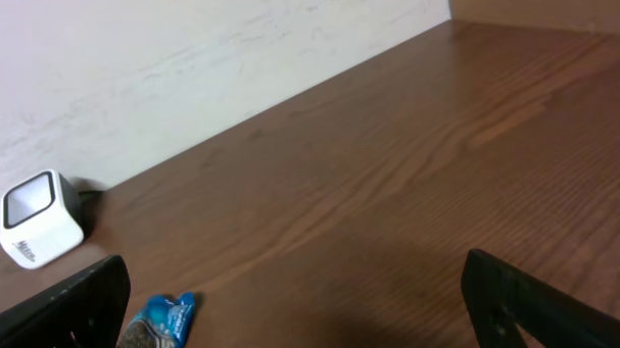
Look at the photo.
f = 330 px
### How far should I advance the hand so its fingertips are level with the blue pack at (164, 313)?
approximately 13.3 cm

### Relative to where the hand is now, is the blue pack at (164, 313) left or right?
left

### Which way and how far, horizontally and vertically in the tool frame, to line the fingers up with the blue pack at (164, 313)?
left 11.0 cm, then down 16.7 cm

